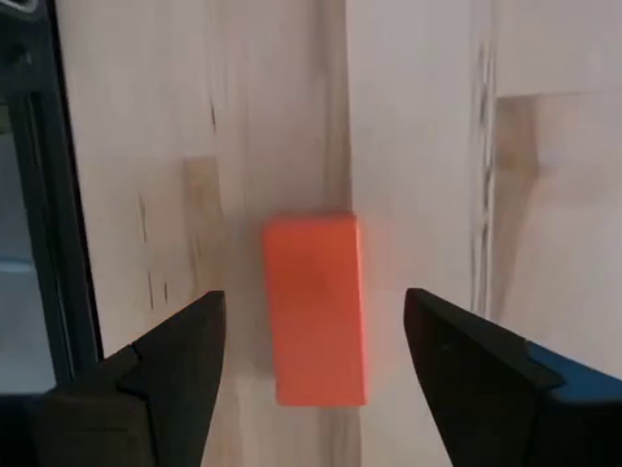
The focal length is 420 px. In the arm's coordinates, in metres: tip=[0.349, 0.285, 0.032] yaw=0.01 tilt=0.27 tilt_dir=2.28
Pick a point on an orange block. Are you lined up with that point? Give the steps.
Orange block: pixel (311, 309)
Spot straight below the gripper: (326, 286)
Error right in the image ≈ -0.004 m
Error up in the image ≈ -0.007 m
Image right, in the arm's axes = (cos(yaw), sin(yaw)) = (cos(0.01), sin(0.01)) = (1.000, 0.010)
Image up, in the arm's axes = (-sin(yaw), cos(yaw)) = (-0.010, 1.000)
Move = error right × image right + error up × image up = -0.004 × (1.000, 0.010) + (-0.007) × (-0.010, 1.000) = (-0.004, -0.007) m
New position = tip + move = (0.349, 0.285) + (-0.004, -0.007) = (0.345, 0.278) m
Length of the move = √((-0.004)² + (-0.007)²) = 0.008 m
Lined up (within 0.02 m)? 0.008 < 0.02, so yes
